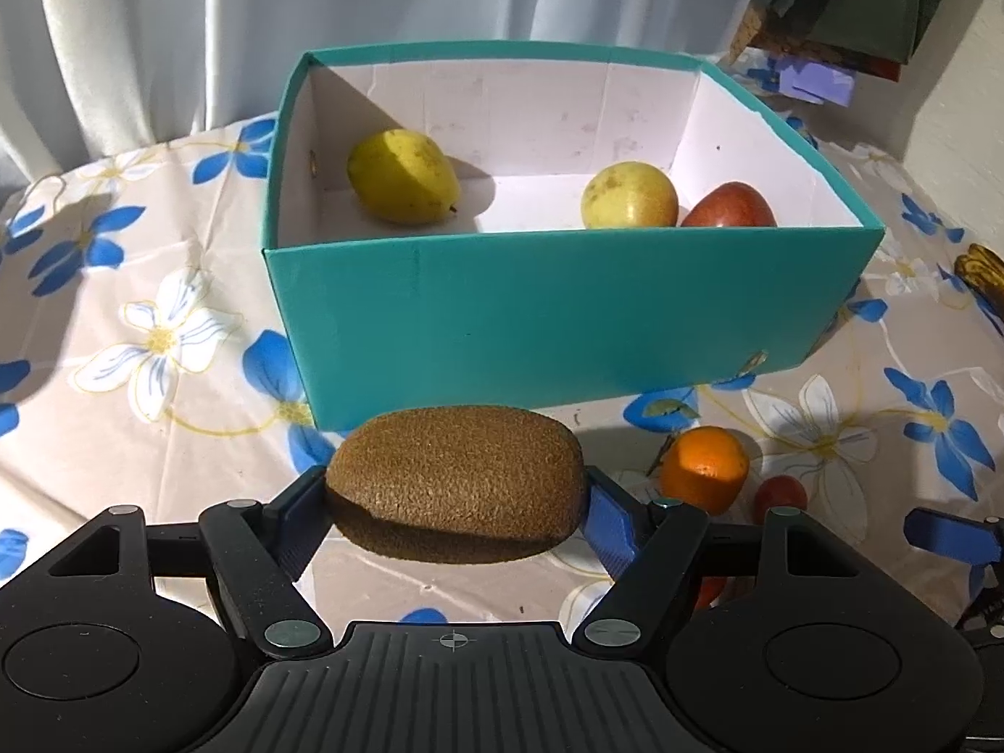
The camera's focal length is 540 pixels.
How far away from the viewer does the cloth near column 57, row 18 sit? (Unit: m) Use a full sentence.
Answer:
Relative to the camera, the cloth near column 57, row 18 sits at a depth of 0.292 meters.
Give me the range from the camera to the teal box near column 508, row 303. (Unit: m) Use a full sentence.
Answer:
The camera sees the teal box near column 508, row 303 at a depth of 0.198 meters.
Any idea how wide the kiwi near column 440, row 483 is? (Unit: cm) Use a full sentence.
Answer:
For the kiwi near column 440, row 483, the width is 4.0 centimeters.
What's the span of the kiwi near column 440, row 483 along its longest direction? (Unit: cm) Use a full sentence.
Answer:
At its longest, the kiwi near column 440, row 483 measures roughly 6.3 centimeters.
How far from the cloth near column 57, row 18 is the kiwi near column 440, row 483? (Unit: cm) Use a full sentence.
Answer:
distance from the kiwi near column 440, row 483 to the cloth near column 57, row 18 is roughly 46.8 centimeters
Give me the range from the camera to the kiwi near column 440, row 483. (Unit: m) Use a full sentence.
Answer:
The kiwi near column 440, row 483 sits 0.123 meters from the camera.
